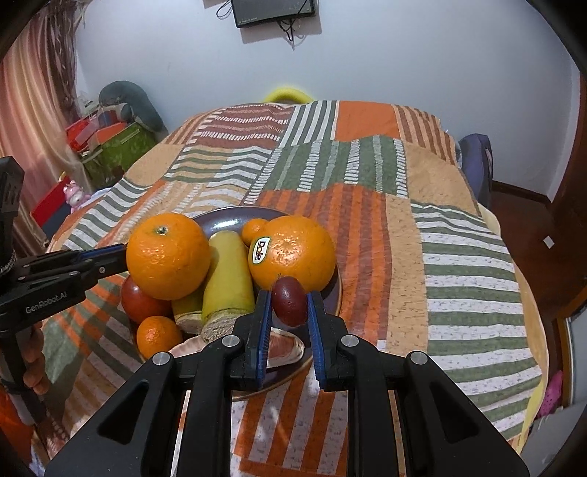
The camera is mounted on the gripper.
- So how much further back is pixel [210, 91] than pixel [150, 353], then? Use a full sentence.
- How much farther pixel [210, 91] is than pixel [150, 353] from the camera: 95.3cm.
- Looking at this photo, what's the depth of pixel [399, 182]? Tell me briefly.
- Pixel [399, 182] has a depth from the camera of 26.6cm.
- Which is the more faraway one, pixel [349, 351] or pixel [378, 122]? Use a full sentence.
- Looking at pixel [349, 351] and pixel [378, 122], the one further back is pixel [378, 122].
- Tell me the distance between the camera and pixel [265, 194]. Tell me briefly.
- Pixel [265, 194] lies at roughly 29.9cm from the camera.
- Depth reading at pixel [374, 221]? Tell me briefly.
- Judging by eye, pixel [374, 221] is 23.2cm from the camera.
- For the log: distance between pixel [374, 221] and pixel [150, 353]? Use a full sentence.
- The segment joining pixel [374, 221] and pixel [150, 353] has a length of 24.1cm.
